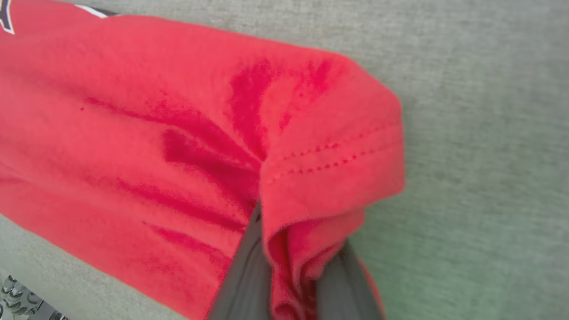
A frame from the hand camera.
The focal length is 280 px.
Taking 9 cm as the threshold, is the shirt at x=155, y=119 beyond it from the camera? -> yes
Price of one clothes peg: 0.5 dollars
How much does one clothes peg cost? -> 0.5 dollars
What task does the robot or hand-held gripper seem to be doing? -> It seems to be gripping a piece of clothing by its edge, perhaps to fold or move it.
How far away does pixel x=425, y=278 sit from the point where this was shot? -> Seen from the camera, pixel x=425, y=278 lies at a depth of 10.0 cm.
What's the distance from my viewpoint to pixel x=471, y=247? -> The camera's distance to pixel x=471, y=247 comes out to 9.4 cm.
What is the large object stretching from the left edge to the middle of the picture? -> It is a piece of red fabric that looks like a garment with a stitched hem.
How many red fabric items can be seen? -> Just one
